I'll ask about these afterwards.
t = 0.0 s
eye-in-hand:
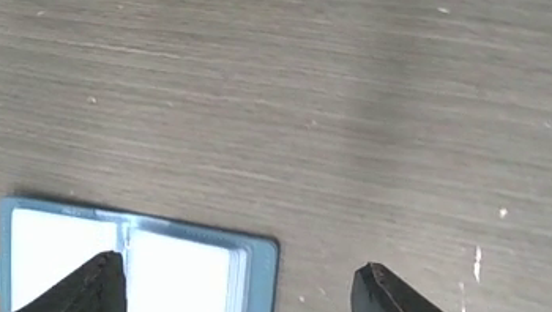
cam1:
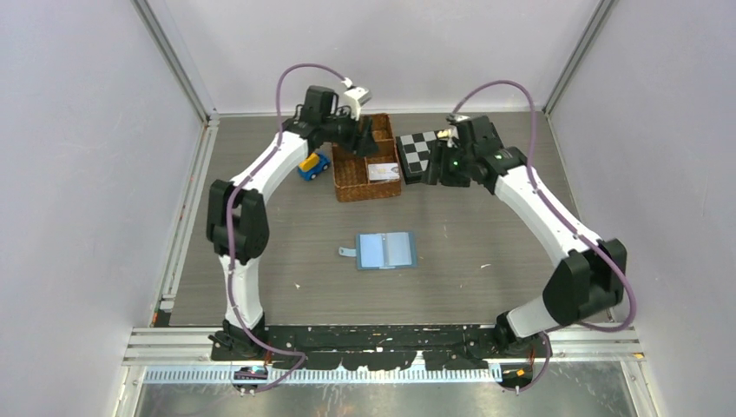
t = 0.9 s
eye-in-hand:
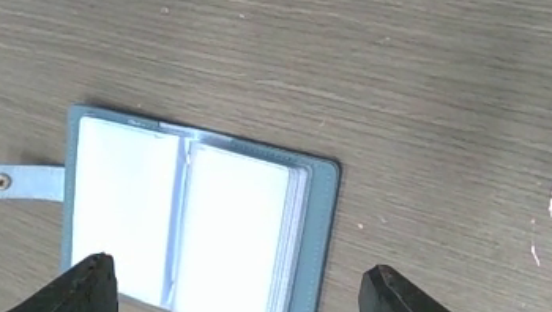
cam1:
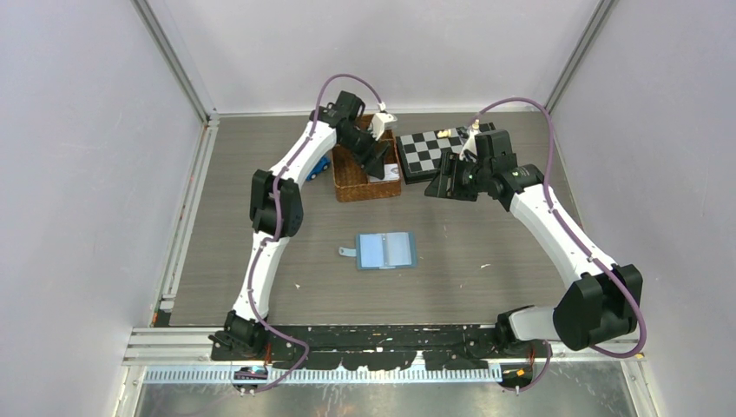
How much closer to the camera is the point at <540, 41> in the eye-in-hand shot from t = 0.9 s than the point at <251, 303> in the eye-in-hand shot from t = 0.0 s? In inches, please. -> 2.2 in
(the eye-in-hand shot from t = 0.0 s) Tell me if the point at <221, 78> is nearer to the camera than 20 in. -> yes
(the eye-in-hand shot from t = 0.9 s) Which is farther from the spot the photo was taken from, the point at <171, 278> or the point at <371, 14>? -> the point at <171, 278>
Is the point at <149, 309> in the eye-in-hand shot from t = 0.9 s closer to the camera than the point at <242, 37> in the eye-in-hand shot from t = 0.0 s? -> no
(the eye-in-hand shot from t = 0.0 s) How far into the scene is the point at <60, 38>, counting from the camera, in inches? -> 14.1 in
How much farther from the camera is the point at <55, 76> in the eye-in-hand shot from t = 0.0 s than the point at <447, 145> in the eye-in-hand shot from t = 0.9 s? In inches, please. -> 2.4 in
